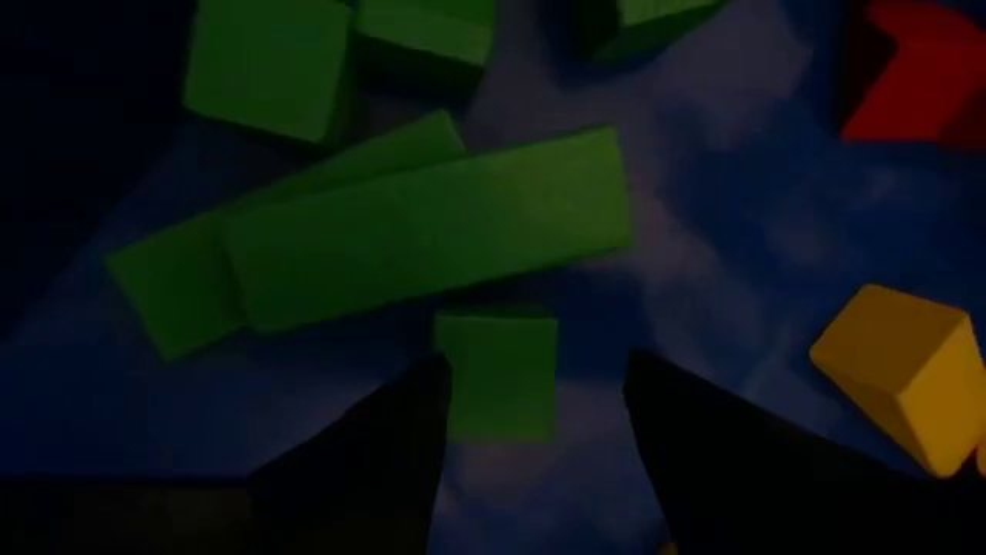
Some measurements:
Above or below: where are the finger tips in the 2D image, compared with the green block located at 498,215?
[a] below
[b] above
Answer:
[a] below
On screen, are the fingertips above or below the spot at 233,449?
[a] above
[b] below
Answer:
[a] above
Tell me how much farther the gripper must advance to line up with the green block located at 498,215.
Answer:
0.9 centimeters
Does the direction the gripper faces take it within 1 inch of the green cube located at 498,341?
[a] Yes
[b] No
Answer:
[a] Yes
